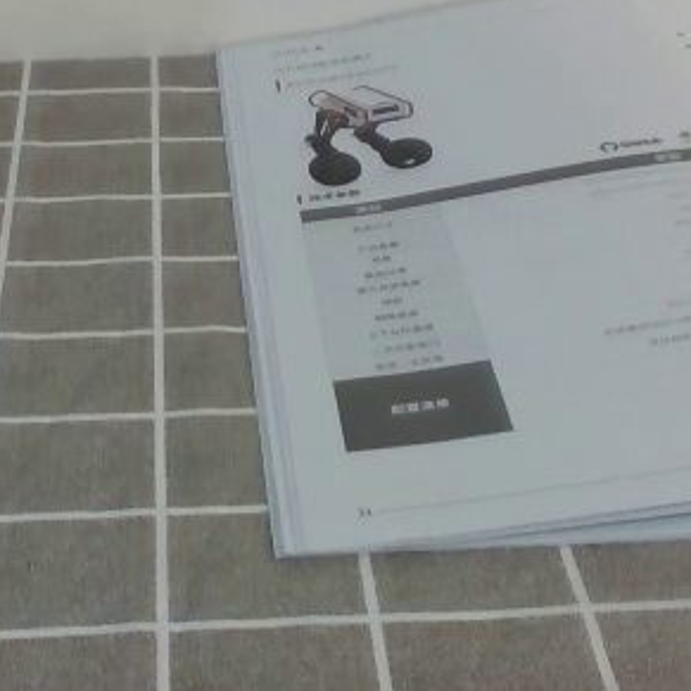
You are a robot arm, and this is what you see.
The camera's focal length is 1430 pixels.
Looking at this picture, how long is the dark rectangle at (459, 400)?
Roughly 0.044 m
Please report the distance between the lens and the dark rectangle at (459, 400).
Roughly 0.390 m
